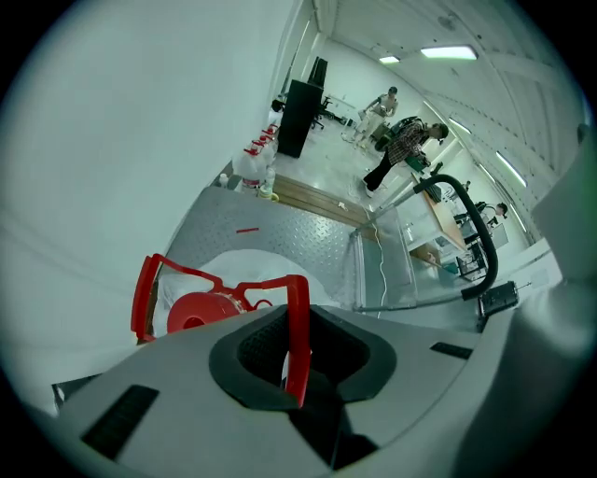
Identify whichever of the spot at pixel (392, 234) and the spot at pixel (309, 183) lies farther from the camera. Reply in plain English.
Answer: the spot at pixel (309, 183)
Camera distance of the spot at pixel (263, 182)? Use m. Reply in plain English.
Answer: 1.26 meters from the camera.
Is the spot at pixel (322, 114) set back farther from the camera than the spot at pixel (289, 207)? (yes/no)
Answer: yes
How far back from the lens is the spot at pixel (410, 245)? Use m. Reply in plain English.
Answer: The camera is 1.43 meters from the spot at pixel (410, 245).
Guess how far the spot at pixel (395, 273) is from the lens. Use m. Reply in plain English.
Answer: It's roughly 0.53 meters from the lens.
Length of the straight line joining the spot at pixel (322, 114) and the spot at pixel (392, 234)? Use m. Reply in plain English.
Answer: 3.72 meters
